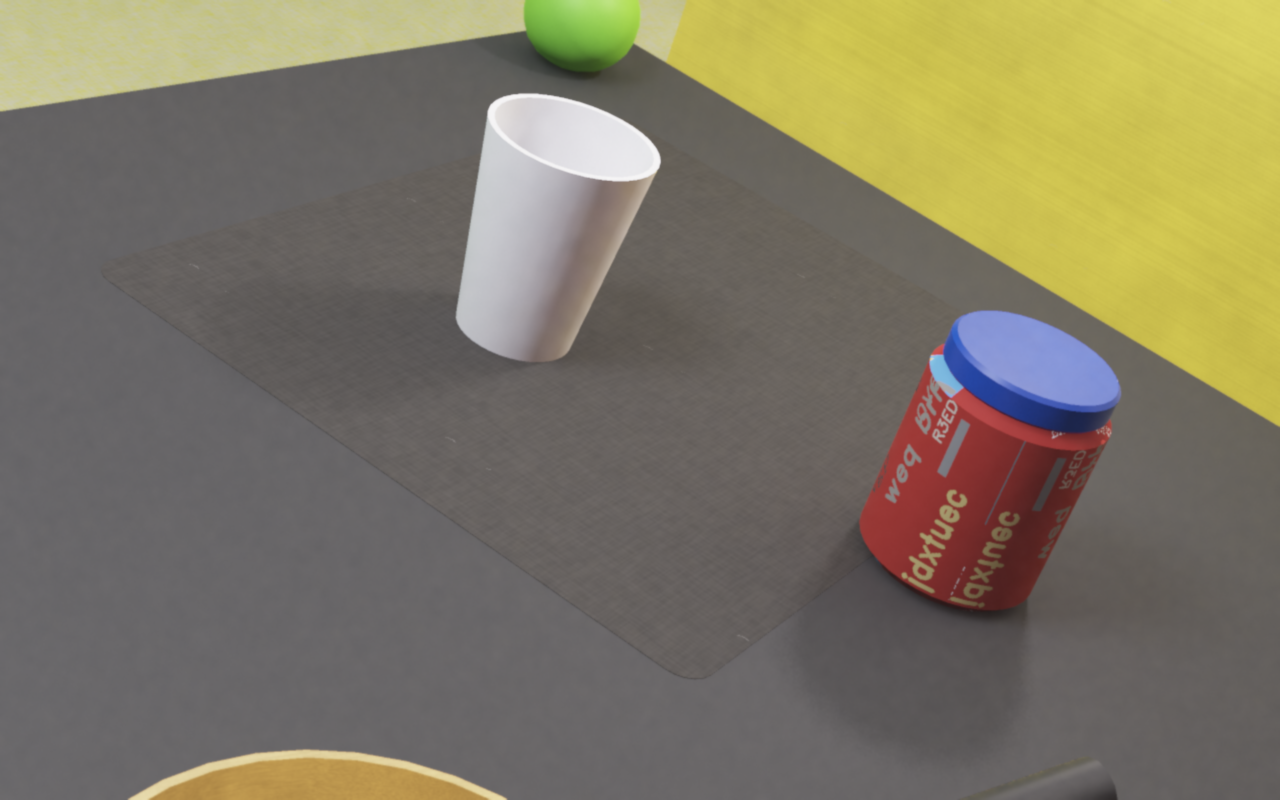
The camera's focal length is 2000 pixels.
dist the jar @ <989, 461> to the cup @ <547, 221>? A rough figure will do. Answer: Close to 24 centimeters.
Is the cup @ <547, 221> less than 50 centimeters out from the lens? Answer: No
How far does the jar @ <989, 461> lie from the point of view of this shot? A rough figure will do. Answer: Depth: 88 centimeters.
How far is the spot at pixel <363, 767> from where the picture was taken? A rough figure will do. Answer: Approximately 58 centimeters.
